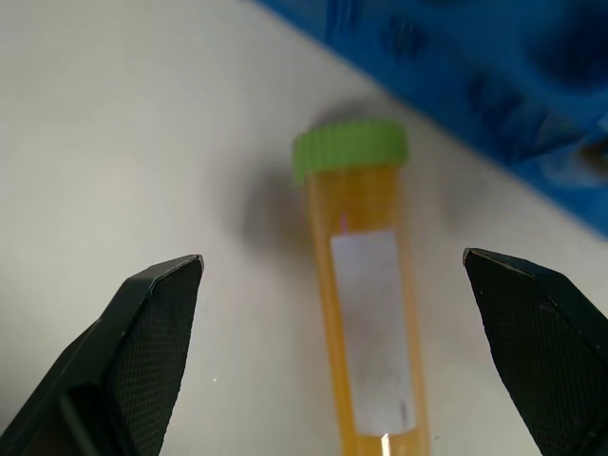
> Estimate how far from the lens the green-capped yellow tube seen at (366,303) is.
10.7 centimetres
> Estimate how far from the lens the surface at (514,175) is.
12.3 centimetres
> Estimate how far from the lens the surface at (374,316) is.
10.7 centimetres
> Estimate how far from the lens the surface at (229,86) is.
12.7 centimetres
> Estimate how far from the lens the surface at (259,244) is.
12.8 centimetres
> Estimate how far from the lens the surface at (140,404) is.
6.4 centimetres
